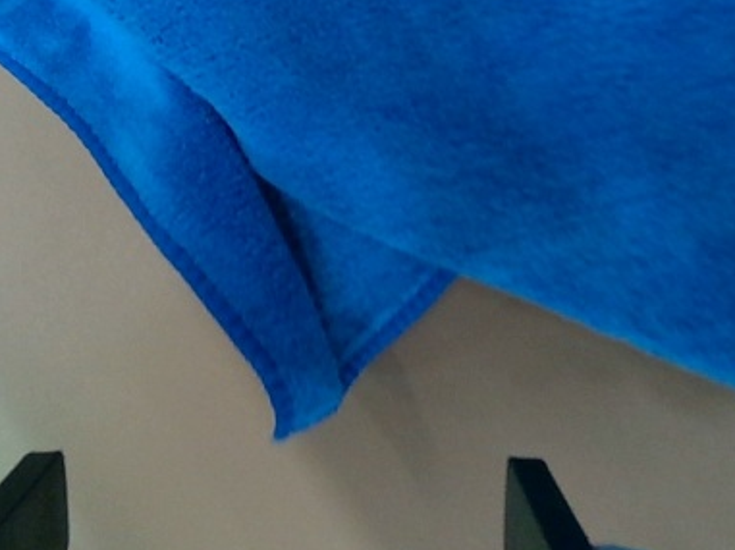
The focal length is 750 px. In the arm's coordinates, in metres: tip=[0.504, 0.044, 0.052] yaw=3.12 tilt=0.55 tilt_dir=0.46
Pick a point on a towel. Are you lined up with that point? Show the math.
Towel: at (566, 24)
Going straight down, the gripper lands at: (394, 353)
Offset right in the picture ≈ 0.040 m
Offset up in the picture ≈ 0.093 m
Picture right, in the arm's axes = (cos(yaw), sin(yaw)) = (cos(3.12), sin(3.12)) = (-1.000, 0.022)
Picture up, in the arm's axes = (-sin(yaw), cos(yaw)) = (-0.022, -1.000)
Move = offset right × picture right + offset up × picture up = 0.040 × (-1.000, 0.022) + 0.093 × (-0.022, -1.000) = (-0.042, -0.092) m
New position = tip + move = (0.504, 0.044) + (-0.042, -0.092) = (0.462, -0.048) m
Distance to move = √((-0.042)² + (-0.092)²) = 0.101 m
Lined up (within 0.02 m)? 0.101 ≥ 0.02, so no
